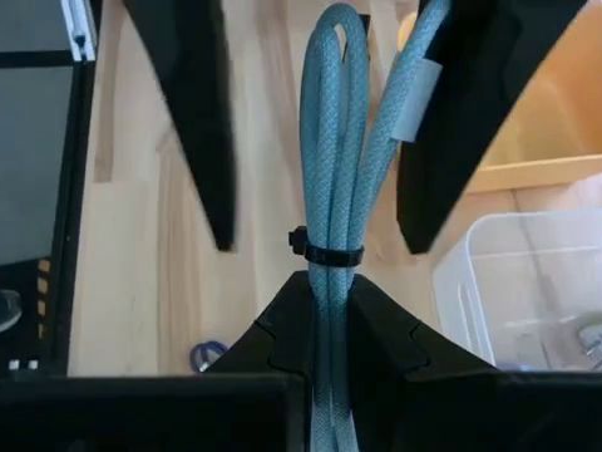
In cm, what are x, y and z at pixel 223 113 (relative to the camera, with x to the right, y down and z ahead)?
(-1.3, -2.0, 7.1)

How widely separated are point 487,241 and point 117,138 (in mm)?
329

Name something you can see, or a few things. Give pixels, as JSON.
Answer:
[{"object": "black tie", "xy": [324, 255]}]

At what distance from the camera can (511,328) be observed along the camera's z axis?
321 millimetres

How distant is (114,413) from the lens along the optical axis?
0.033 metres

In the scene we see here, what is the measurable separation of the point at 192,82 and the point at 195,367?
0.874ft

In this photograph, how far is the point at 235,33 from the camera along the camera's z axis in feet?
1.309

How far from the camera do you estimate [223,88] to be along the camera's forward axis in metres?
0.071

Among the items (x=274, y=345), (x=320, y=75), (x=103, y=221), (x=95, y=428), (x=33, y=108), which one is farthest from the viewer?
(x=33, y=108)

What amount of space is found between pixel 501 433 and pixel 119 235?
1.084 feet

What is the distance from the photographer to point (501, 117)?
0.075 metres

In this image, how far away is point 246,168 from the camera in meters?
0.351

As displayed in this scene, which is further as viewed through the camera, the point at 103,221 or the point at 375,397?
the point at 103,221

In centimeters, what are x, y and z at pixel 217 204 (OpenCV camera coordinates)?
(-1.6, -0.4, 8.0)

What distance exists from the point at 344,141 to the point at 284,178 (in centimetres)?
26.6

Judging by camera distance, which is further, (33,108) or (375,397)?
(33,108)

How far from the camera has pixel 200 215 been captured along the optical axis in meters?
0.335

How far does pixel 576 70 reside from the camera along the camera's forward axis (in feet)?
1.270
